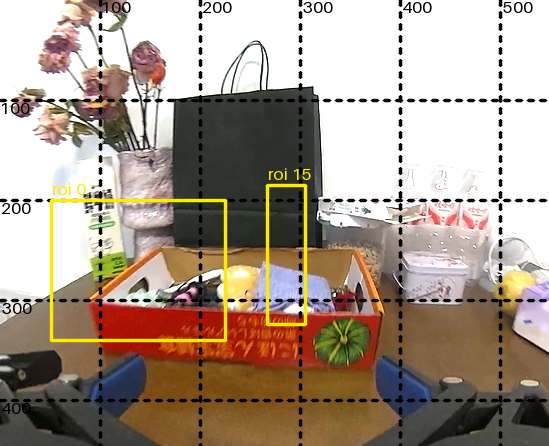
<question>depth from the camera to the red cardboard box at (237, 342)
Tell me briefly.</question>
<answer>Depth: 354 mm.</answer>
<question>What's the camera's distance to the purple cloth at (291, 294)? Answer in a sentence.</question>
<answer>The camera is 396 mm from the purple cloth at (291, 294).</answer>
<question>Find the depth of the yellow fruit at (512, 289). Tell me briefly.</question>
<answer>About 434 mm from the camera.</answer>
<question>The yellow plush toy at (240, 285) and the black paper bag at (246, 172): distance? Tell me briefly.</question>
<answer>Around 200 mm.</answer>
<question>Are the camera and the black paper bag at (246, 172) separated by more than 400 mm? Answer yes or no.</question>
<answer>yes</answer>
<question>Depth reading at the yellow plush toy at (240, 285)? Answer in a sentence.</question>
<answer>The yellow plush toy at (240, 285) sits about 457 mm away.</answer>
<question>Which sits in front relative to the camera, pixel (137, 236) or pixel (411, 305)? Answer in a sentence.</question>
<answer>Pretty sure it's pixel (411, 305).</answer>
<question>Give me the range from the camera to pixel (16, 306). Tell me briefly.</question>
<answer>Around 961 mm.</answer>
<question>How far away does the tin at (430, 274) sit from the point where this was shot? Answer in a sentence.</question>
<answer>The tin at (430, 274) sits about 500 mm away.</answer>
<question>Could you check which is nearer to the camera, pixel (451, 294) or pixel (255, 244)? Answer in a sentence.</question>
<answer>Pixel (451, 294) is the nearer one.</answer>
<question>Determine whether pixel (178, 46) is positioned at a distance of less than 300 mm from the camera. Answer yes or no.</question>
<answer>no</answer>
